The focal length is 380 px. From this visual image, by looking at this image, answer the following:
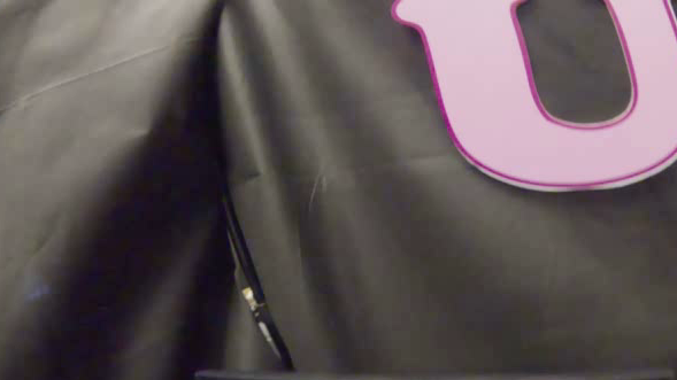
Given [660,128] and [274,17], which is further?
[274,17]

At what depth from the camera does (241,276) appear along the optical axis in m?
0.45

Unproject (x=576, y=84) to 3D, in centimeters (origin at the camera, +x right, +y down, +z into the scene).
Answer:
(21.3, -13.3, 30.1)

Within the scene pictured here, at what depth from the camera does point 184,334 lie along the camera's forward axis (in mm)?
371

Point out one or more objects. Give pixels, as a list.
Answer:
- thin black cable (253,295)

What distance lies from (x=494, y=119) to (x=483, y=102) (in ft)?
0.08

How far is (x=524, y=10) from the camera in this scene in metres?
0.31

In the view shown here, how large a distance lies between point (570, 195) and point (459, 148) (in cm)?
12.6

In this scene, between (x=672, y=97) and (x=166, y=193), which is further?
(x=166, y=193)

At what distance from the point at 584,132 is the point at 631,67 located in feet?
0.32

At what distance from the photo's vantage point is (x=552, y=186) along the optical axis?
330 millimetres

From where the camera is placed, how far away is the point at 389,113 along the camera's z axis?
15.69 inches

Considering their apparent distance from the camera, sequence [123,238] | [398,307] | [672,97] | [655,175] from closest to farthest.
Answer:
[672,97], [655,175], [123,238], [398,307]

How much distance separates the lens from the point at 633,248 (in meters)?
0.29

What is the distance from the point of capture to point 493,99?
34.5cm

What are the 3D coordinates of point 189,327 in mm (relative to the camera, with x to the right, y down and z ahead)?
(-178, 162, 378)

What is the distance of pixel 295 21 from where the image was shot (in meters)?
0.41

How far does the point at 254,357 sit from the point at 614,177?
47.3 cm
